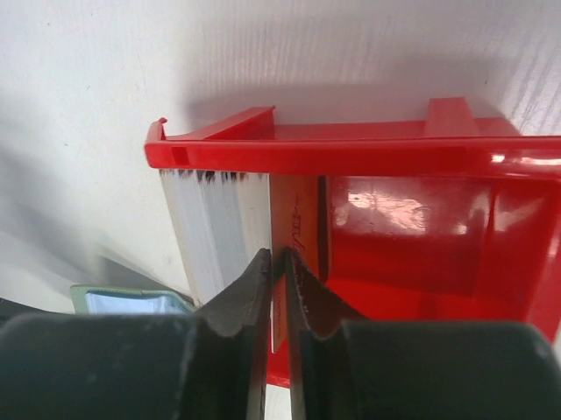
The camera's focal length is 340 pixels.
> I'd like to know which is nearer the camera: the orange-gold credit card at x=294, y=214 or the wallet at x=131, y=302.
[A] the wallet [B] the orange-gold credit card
B
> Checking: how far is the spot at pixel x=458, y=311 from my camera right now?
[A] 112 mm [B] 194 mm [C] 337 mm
B
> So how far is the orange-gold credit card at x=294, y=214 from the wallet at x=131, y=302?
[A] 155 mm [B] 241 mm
B
